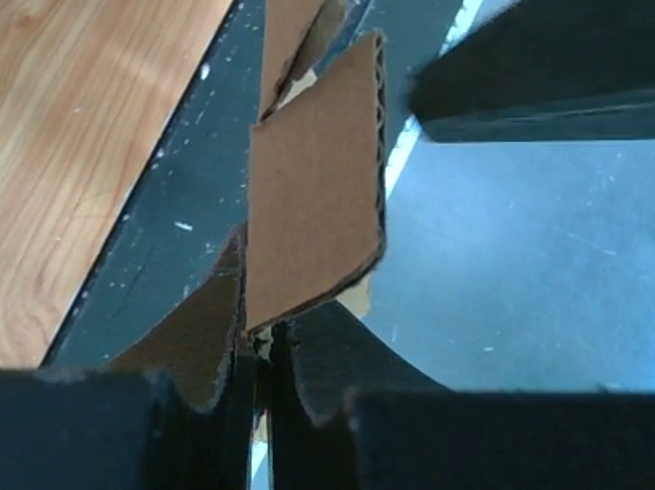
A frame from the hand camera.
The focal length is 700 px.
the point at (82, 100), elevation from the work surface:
0.000 m
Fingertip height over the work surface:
0.166 m
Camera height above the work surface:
0.293 m
